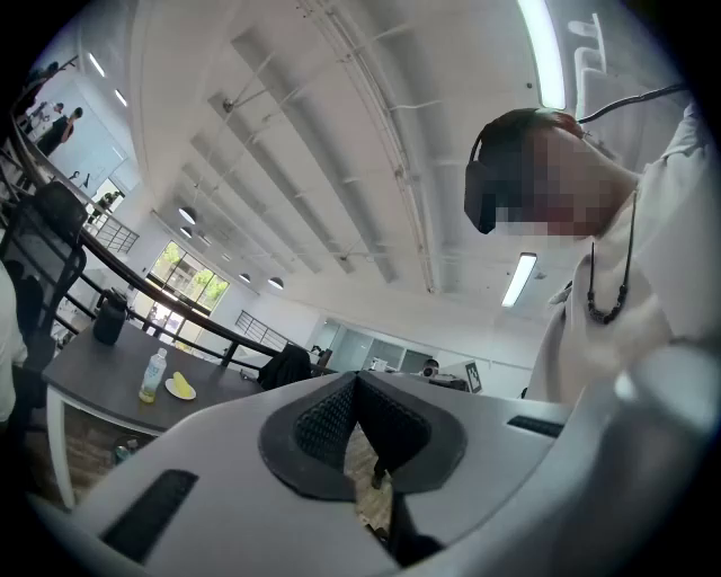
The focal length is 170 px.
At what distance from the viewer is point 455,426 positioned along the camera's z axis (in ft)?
0.168

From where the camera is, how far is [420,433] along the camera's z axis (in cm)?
5.7

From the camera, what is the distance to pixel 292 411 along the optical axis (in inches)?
2.42

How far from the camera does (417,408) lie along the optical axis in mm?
64

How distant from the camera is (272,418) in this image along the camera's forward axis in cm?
5.6

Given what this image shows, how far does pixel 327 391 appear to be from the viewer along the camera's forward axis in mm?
79

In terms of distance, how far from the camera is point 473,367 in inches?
10.52
